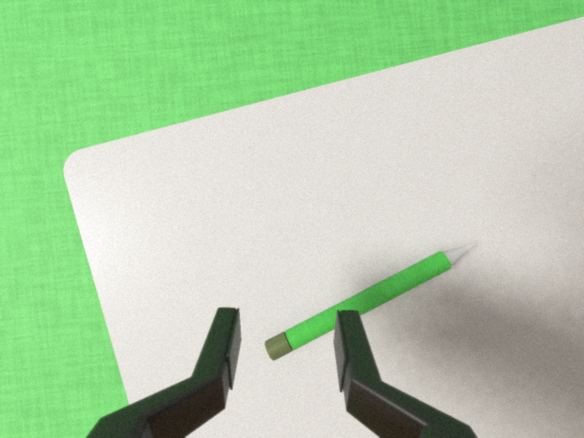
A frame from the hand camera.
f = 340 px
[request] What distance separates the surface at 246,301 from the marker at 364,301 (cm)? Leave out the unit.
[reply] 7.2
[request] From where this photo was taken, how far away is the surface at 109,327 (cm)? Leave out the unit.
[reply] 20.5
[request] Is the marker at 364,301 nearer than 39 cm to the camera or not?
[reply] yes
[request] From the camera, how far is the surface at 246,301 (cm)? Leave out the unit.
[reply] 21.0
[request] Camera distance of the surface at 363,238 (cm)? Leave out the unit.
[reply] 21.4
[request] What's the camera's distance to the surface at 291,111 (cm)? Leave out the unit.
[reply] 21.3
